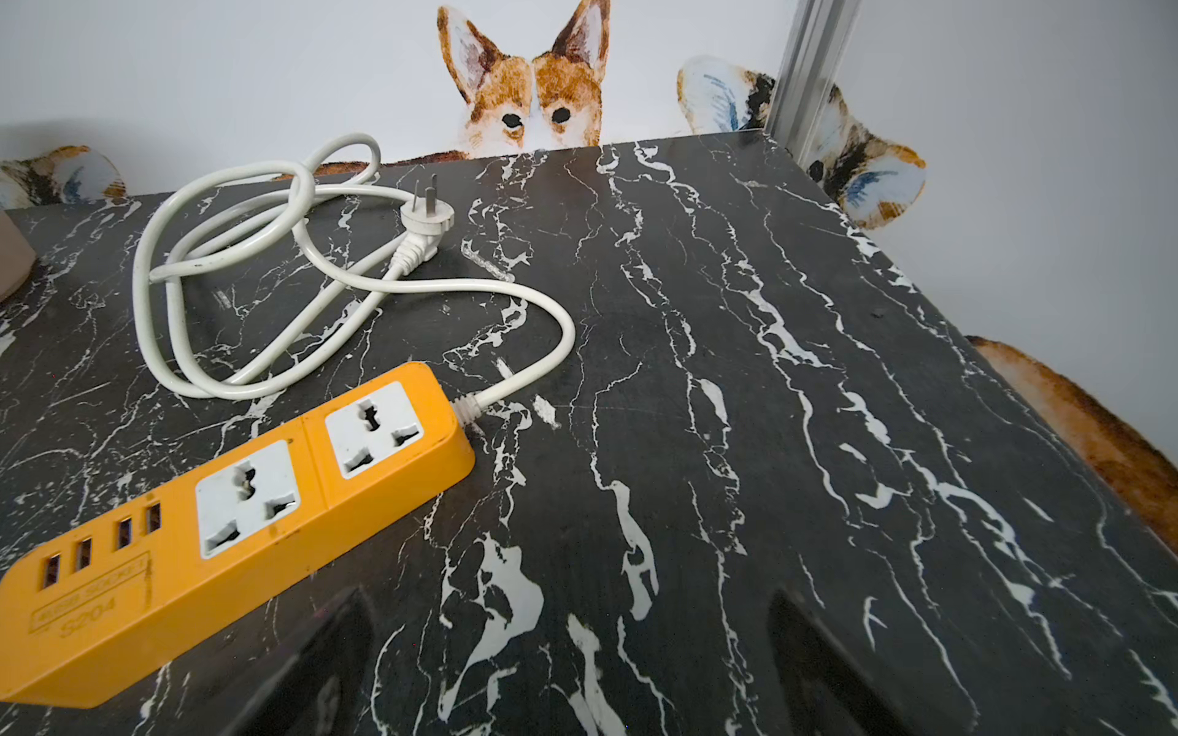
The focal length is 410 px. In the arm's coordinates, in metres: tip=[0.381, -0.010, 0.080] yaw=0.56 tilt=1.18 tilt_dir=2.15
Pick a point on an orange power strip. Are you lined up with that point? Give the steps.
Orange power strip: at (116, 596)
Spot straight below the gripper: (582, 662)
Offset right in the picture: about -0.154 m
Offset up in the picture: about 0.012 m
Picture right, in the arm's axes = (cos(yaw), sin(yaw)) = (cos(0.56), sin(0.56)) = (0.847, 0.531)
Picture up, in the arm's axes = (-sin(yaw), cos(yaw)) = (-0.531, 0.847)
Move = offset right * picture right + offset up * picture up = -0.154 * (0.847, 0.531) + 0.012 * (-0.531, 0.847) = (-0.137, -0.072) m
Goal = tip + move = (0.381, -0.010) + (-0.137, -0.072) = (0.244, -0.082) m
Length of the move = sqrt((-0.137)^2 + (-0.072)^2) = 0.155 m
Lined up (within 0.02 m)? 0.155 >= 0.02, so no
